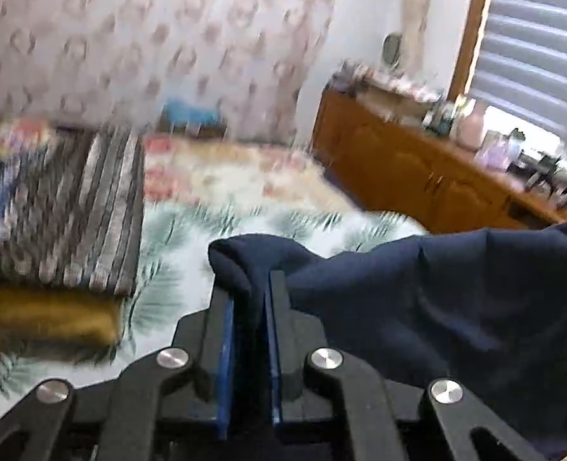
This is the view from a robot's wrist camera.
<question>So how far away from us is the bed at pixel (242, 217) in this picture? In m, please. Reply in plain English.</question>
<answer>It's roughly 0.63 m from the lens.</answer>
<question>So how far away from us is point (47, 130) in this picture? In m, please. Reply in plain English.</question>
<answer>It's roughly 1.28 m from the lens.</answer>
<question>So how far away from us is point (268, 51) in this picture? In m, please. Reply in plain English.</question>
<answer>It's roughly 2.17 m from the lens.</answer>
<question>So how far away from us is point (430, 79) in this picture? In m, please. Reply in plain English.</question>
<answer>It's roughly 2.16 m from the lens.</answer>
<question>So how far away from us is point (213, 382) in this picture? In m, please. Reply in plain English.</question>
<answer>It's roughly 0.08 m from the lens.</answer>
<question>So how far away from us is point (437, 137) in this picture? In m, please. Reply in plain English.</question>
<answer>It's roughly 1.88 m from the lens.</answer>
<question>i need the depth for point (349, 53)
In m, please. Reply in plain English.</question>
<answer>Close to 2.42 m.</answer>
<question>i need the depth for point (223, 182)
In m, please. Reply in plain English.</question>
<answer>Approximately 1.37 m.</answer>
